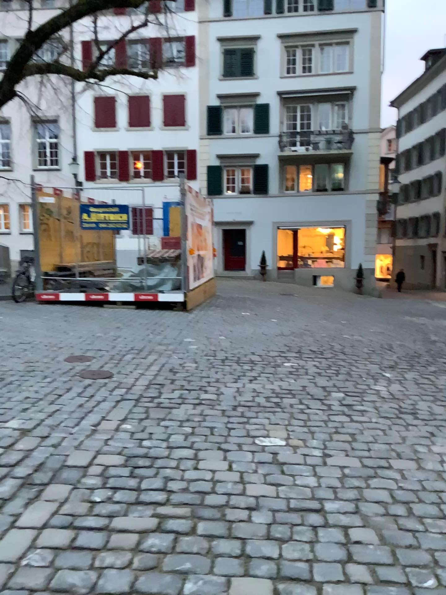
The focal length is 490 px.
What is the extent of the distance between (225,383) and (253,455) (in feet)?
5.04

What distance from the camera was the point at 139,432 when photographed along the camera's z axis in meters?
3.34

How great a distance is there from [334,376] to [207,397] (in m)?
1.40

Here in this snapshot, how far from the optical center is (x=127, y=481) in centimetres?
267

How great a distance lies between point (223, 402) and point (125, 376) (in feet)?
3.62

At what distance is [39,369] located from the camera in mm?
4754

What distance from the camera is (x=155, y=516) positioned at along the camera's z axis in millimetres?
2336

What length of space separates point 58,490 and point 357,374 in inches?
126

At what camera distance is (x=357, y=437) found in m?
3.33

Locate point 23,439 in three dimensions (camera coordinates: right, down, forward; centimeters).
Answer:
(-128, 96, 317)

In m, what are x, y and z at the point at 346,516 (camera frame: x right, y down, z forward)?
(0.60, 1.08, 2.36)

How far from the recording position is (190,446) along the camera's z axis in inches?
123

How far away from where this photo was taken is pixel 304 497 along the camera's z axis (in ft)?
8.28

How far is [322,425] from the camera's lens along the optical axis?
11.6ft

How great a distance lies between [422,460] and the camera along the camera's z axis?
297 cm

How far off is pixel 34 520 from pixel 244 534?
970 millimetres

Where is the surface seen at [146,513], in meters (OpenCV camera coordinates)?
(-0.36, 1.07, 2.36)
